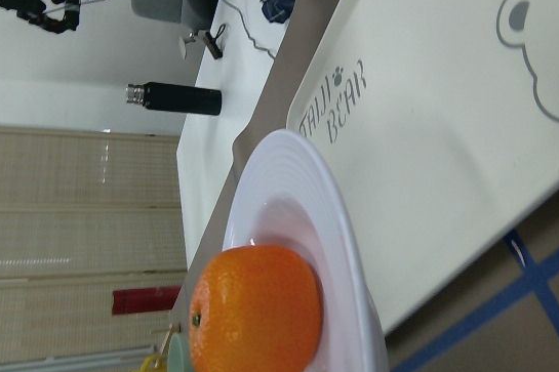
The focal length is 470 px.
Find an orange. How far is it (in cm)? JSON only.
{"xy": [256, 299], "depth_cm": 19.0}
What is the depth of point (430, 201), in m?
0.33
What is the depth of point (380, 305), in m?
0.38
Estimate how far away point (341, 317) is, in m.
0.15
